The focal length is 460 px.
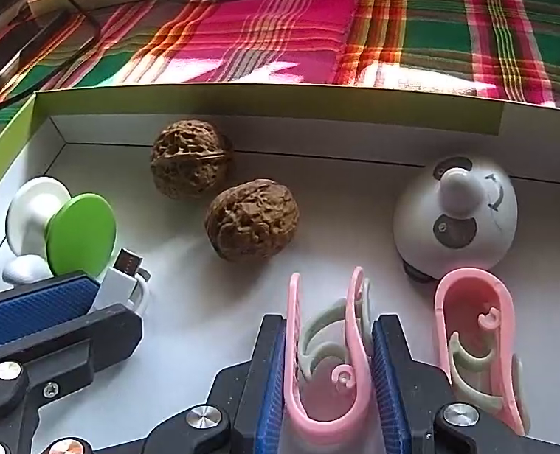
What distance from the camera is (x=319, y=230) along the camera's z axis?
0.154m

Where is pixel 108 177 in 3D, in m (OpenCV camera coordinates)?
(-0.076, -0.021, 0.192)

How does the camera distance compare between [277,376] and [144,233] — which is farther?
[144,233]

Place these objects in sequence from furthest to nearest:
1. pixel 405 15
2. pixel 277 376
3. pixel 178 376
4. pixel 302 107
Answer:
pixel 405 15 → pixel 302 107 → pixel 178 376 → pixel 277 376

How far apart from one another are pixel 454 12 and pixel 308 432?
241mm

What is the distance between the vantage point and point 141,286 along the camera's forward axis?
0.143 meters

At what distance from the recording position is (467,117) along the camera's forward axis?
135 mm

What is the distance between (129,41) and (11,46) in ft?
0.443

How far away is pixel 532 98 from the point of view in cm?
17.7

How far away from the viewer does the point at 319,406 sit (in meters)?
0.111

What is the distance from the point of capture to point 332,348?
0.368 ft

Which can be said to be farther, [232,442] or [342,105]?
[342,105]

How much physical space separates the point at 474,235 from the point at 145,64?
0.687 feet

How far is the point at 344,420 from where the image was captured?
10.1 cm

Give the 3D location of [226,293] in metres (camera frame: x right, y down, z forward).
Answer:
(-0.017, 0.022, 0.147)

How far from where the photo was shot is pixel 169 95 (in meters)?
0.168

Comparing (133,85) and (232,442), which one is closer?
(232,442)

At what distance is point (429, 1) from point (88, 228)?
0.232m

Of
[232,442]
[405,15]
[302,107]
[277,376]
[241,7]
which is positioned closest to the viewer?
[232,442]

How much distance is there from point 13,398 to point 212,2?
283 mm

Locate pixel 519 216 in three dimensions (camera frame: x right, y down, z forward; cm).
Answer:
(8.1, -0.3, 14.0)

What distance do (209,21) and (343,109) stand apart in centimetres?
16.3

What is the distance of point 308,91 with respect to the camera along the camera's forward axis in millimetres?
148
